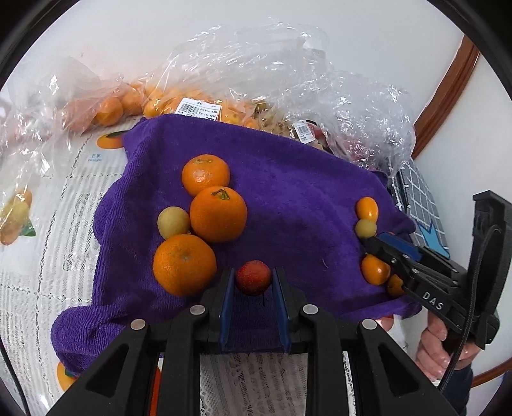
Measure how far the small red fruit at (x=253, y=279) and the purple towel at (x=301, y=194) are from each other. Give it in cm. Somewhere around 14.2 centimetres.
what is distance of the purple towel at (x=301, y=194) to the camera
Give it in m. About 0.224 metres from the camera.
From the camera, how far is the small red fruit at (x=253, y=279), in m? It's 0.111 metres away.
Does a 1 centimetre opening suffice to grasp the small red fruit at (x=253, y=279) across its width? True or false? False
